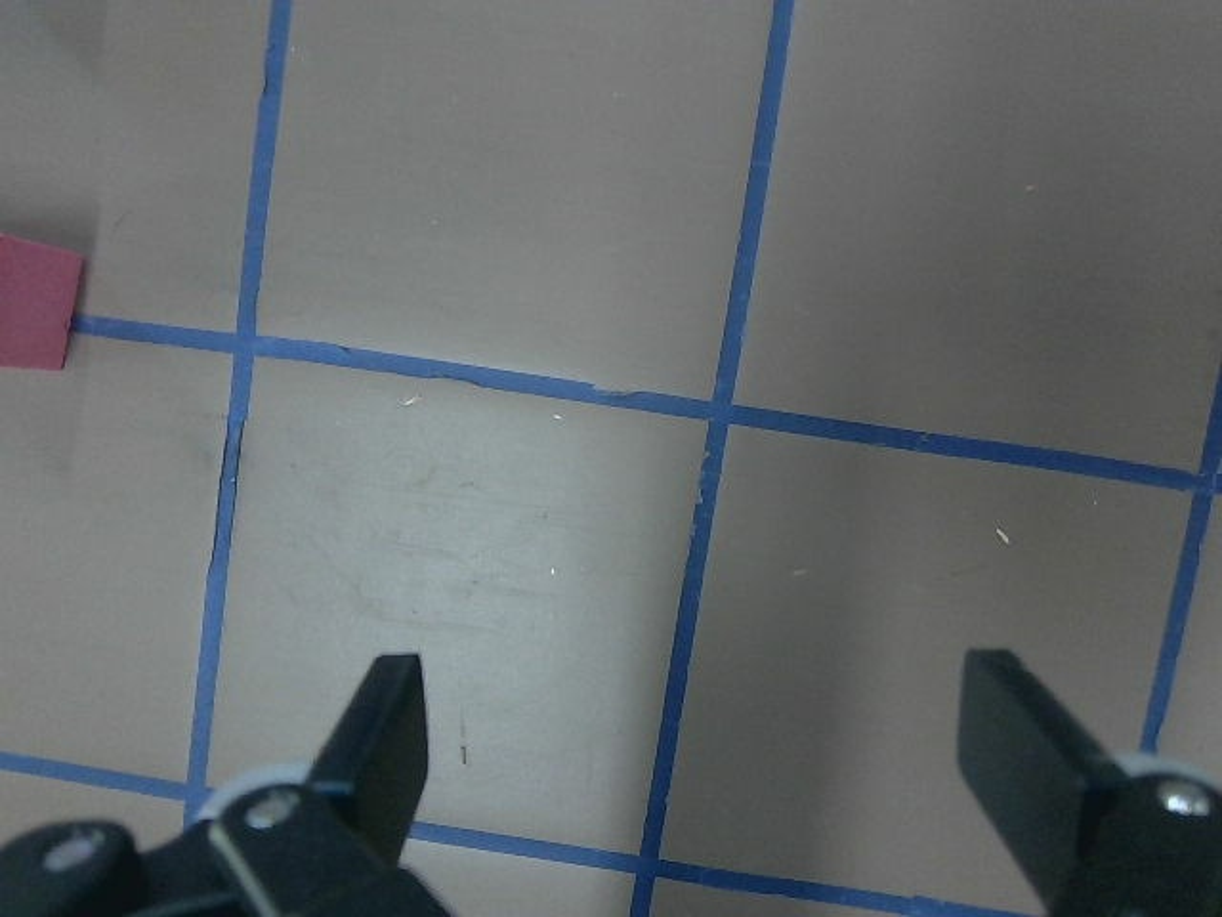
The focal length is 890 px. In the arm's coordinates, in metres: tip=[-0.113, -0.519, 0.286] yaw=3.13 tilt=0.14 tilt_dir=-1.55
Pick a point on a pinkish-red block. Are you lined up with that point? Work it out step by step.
Pinkish-red block: pixel (41, 276)
Spot straight below the gripper: (667, 498)
Offset right in the picture ≈ -0.292 m
Offset up in the picture ≈ 0.113 m
Picture right, in the arm's axes = (cos(yaw), sin(yaw)) = (cos(3.13), sin(3.13)) = (-1.000, 0.012)
Picture up, in the arm's axes = (-sin(yaw), cos(yaw)) = (-0.012, -1.000)
Move = offset right · picture right + offset up · picture up = -0.292 · (-1.000, 0.012) + 0.113 · (-0.012, -1.000) = (0.291, -0.117) m
Target = tip + move = (-0.113, -0.519) + (0.291, -0.117) = (0.178, -0.636) m
Length of the move = √(0.291² + (-0.117)²) = 0.314 m
Lined up (within 0.02 m)? 0.314 ≥ 0.02, so no
